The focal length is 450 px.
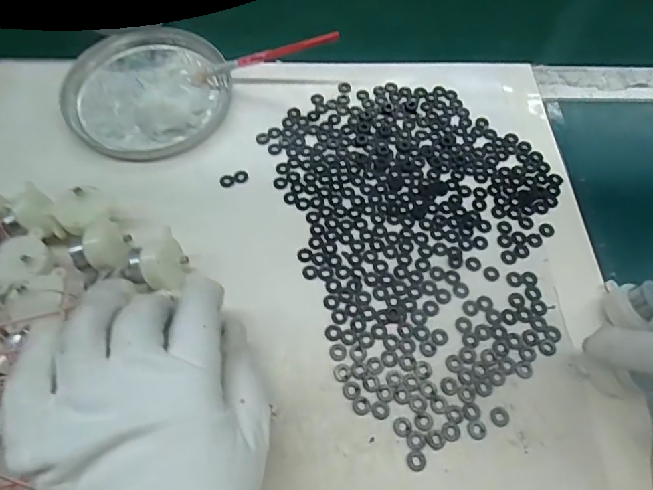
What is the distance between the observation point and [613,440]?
0.262 m

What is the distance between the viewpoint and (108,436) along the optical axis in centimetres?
18.2

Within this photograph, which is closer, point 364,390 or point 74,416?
point 74,416

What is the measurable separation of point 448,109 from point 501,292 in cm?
16.1

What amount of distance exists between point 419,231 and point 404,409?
12.1 cm

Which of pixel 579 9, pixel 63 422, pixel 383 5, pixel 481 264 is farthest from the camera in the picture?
pixel 383 5

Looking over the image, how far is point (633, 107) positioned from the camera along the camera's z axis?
382 mm

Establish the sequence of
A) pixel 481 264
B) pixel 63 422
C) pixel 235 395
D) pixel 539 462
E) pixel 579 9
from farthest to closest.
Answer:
pixel 579 9
pixel 481 264
pixel 539 462
pixel 235 395
pixel 63 422

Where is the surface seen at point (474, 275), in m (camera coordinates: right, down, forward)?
(0.100, 0.021, 0.307)

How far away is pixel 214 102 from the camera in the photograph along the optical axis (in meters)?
0.372

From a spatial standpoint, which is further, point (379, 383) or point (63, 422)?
point (379, 383)

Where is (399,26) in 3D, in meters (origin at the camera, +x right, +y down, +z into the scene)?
(0.161, -0.485, 1.007)

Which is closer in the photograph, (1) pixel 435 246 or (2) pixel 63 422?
(2) pixel 63 422

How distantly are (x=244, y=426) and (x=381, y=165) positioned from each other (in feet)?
0.703

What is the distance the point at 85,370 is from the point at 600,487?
0.273 metres

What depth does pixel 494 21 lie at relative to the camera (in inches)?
36.60

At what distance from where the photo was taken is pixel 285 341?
284 millimetres

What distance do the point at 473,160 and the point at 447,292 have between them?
0.115 meters

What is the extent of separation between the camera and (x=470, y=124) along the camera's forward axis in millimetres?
366

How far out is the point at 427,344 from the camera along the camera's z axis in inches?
11.23

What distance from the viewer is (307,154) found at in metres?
0.350

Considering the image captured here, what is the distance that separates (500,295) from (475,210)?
66mm

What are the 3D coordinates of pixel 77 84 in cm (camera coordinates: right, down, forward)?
(-20.4, -13.1, 37.1)
